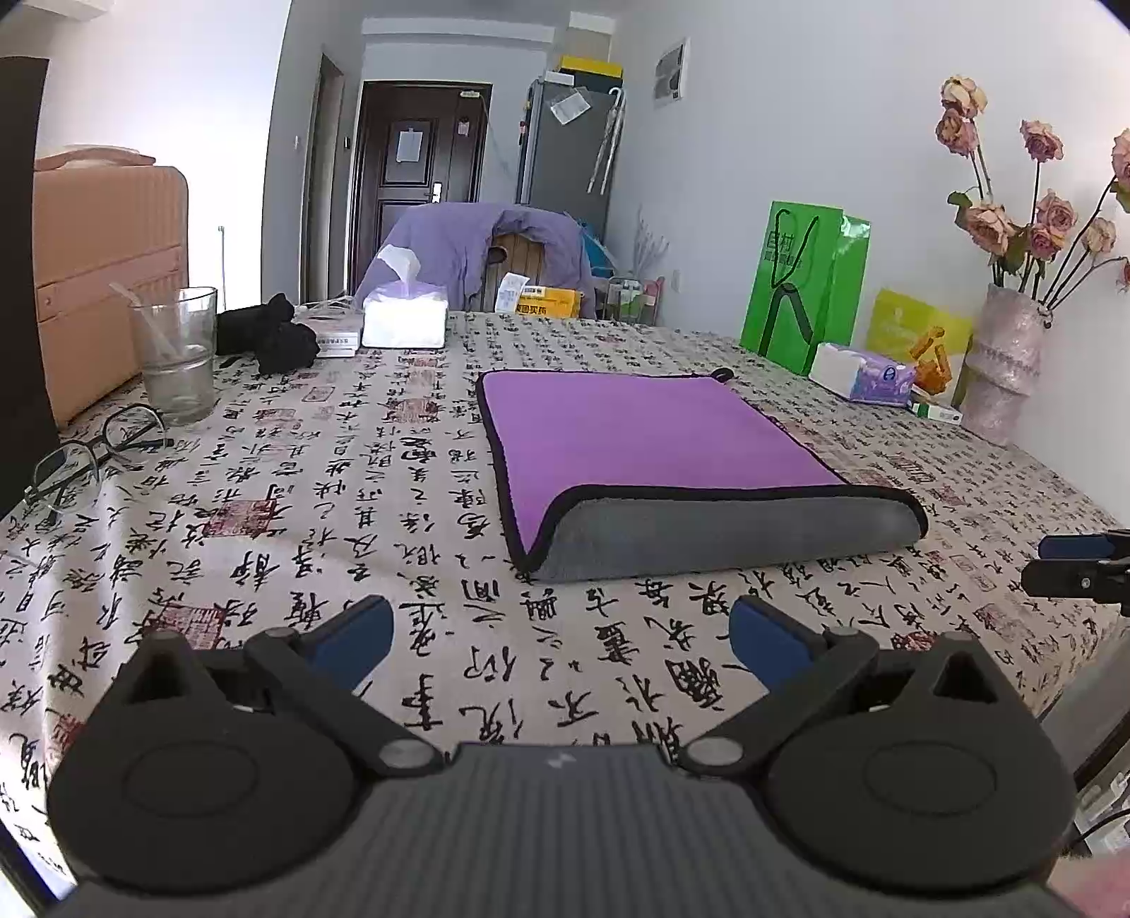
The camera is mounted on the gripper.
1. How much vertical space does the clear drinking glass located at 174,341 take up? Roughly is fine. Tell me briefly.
The clear drinking glass located at 174,341 rises 0.10 m from the tabletop.
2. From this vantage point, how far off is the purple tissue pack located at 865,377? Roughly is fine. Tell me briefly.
The distance between the lens and the purple tissue pack located at 865,377 is 0.64 m.
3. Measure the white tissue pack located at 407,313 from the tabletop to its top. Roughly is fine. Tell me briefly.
The white tissue pack located at 407,313 stands 0.08 m high.
